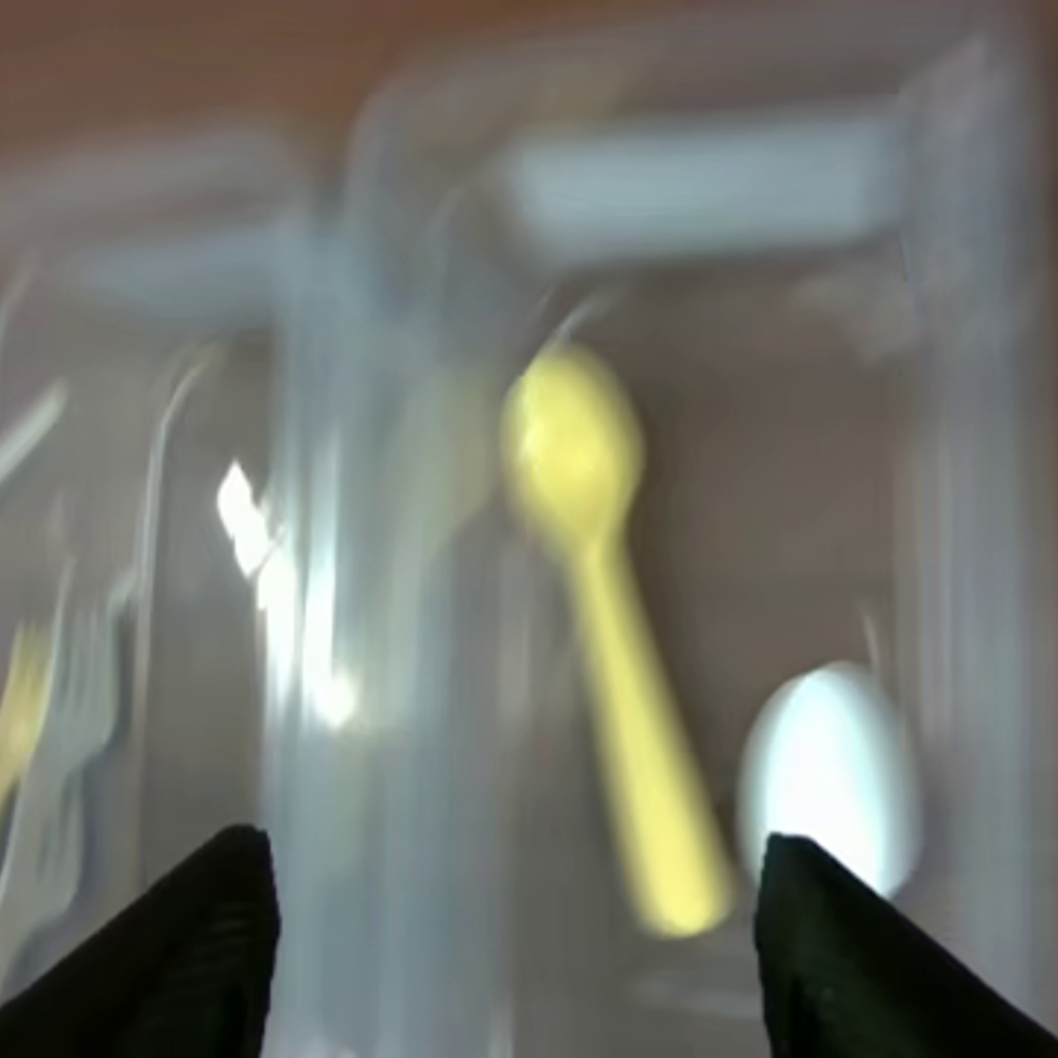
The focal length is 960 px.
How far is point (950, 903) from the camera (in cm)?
23.6
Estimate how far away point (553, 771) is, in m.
0.274
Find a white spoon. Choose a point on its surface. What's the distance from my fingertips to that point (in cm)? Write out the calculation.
Where the fingertips would meet: at (512, 876), depth ≈ 9.5 cm
White spoon: at (827, 783), depth ≈ 23.5 cm
Forward = object depth - fingertip depth = 23.5 - 9.5 = 14.0 cm
Right of the fingertips ≈ 7.8 cm
Down from the fingertips ≈ 2.9 cm
Total distance = √(forward² + right² + down²) = √(14.0² + 7.8² + 2.9²) = 16.3 cm
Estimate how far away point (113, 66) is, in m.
0.366
